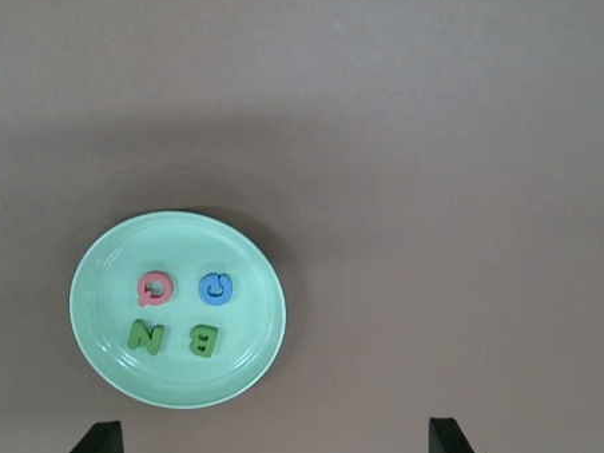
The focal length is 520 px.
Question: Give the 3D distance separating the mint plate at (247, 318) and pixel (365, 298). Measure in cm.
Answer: 11.6

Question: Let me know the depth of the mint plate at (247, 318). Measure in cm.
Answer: 50.2

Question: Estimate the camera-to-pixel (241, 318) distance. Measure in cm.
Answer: 50.2

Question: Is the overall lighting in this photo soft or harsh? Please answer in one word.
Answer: Soft

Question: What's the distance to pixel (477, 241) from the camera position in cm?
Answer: 48.8

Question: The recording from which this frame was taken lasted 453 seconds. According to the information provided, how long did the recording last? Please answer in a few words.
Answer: 453 seconds

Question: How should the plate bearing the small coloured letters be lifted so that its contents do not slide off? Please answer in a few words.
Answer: Keep it level and steady.

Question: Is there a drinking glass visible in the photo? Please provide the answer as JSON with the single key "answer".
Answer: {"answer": "no"}

